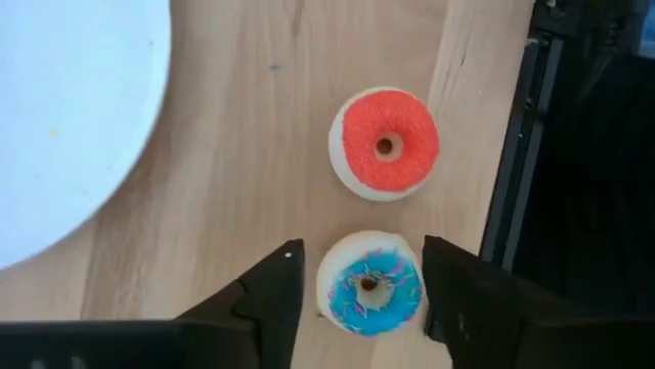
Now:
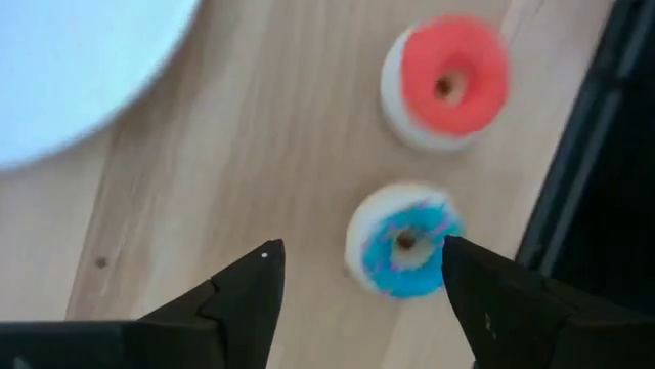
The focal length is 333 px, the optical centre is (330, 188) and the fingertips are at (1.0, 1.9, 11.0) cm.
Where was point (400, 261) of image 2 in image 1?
[365, 303]
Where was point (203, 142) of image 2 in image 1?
[179, 216]
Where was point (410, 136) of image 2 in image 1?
[361, 192]
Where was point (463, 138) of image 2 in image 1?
[406, 189]
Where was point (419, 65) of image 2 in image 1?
[358, 133]
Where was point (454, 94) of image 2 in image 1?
[394, 153]
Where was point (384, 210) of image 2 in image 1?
[346, 260]
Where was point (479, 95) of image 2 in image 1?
[415, 153]
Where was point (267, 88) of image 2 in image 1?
[231, 162]
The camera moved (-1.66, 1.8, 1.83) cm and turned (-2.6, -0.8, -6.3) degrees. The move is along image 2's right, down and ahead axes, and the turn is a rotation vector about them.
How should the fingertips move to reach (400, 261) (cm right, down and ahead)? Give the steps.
Same point in image 1: (365, 303)
Lens distortion: small
Corrected for the turn = (365, 303) rotated by (2.6, 0.8, 6.3) degrees = (357, 290)
Parallax in x = 357 − 400 = -43 px
Pixels from centre = 357 − 330 = 27 px
Depth = (focal length × move right − pixels from centre × move ahead) / parallax = (333 × (-1.66) − 27 × 1.83) / (-43) = (-552.78 − 49.41) / (-43) = -602.19 / (-43) = 14.0 cm
Right of the camera = (x − centre x) × depth / focal length = (400 − 330) × 14.0 / 333 = 2.9 cm
Down from the camera = (y − centre y) × depth / focal length = (261 − 188) × 14.0 / 333 = 3.1 cm
From the fingertips = (right, down, depth) − fingertips = (2.9, 3.1, 14.0) − (1.0, 1.9, 11.0) = (1.9, 1.2, 3.0) cm
Would the fingertips close on that exact spot? no
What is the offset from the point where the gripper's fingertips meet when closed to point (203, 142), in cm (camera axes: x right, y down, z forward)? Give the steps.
Same point in image 1: (179, 216)
Lens distortion: small
Corrected for the turn = (179, 216) rotated by (2.6, 0.8, 6.3) degrees = (183, 184)
Parallax in y = 184 − 142 = 42 px
Pixels from centre = 184 − 188 = -4 px
Depth = (focal length × move down − pixels from centre × move ahead) / parallax = (333 × 1.8 − (-4) × 1.83) / 42 = (599.4 − (-7.32)) / 42 = 606.72 / 42 = 14.4 cm
Right of the camera = (x − centre x) × depth / focal length = (203 − 330) × 14.4 / 333 = -5.5 cm
Down from the camera = (y − centre y) × depth / focal length = (142 − 188) × 14.4 / 333 = -2.0 cm
From the fingertips = (right, down, depth) − fingertips = (-5.5, -2.0, 14.4) − (1.0, 1.9, 11.0) = (-6.5, -3.9, 3.4) cm
Would the fingertips close on that exact spot? no
